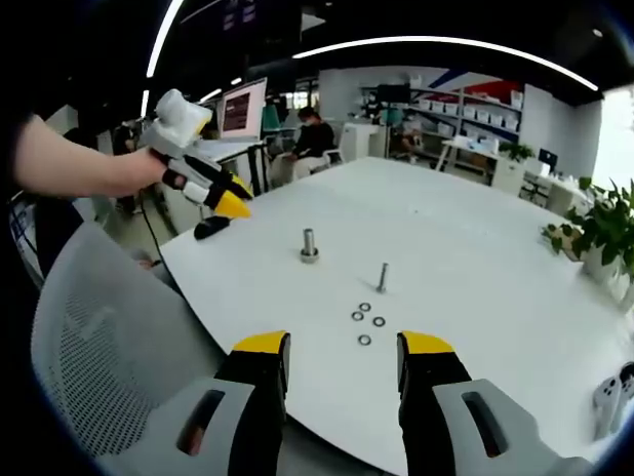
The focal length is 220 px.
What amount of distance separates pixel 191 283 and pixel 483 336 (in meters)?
0.537

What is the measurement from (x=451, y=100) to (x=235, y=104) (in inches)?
203.73

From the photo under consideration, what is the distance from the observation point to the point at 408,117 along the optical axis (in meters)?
4.168

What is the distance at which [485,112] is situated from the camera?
3.061m

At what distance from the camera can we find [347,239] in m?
0.486

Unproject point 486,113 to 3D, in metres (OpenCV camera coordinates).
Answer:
(3.635, -2.777, 3.051)

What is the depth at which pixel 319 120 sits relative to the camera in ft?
7.259

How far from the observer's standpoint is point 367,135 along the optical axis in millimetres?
3552

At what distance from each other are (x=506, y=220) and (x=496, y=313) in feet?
1.568

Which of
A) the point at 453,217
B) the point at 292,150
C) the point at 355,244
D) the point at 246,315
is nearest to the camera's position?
the point at 246,315

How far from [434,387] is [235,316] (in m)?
0.327

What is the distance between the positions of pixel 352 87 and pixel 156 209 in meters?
5.544

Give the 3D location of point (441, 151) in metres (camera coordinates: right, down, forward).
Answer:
(2.874, -2.053, 4.181)

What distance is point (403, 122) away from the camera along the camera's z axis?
3.940m

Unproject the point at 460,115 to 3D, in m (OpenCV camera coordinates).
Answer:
(3.174, -2.821, 3.544)

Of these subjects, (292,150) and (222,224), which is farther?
(292,150)

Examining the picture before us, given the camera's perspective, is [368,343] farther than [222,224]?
No

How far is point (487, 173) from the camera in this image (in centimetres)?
321.0

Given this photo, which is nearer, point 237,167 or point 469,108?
point 237,167

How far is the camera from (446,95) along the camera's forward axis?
11.785 ft

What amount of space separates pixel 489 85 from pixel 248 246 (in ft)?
18.970

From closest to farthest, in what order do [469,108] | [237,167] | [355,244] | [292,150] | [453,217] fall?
[355,244] → [453,217] → [237,167] → [292,150] → [469,108]

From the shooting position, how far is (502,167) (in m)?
1.834
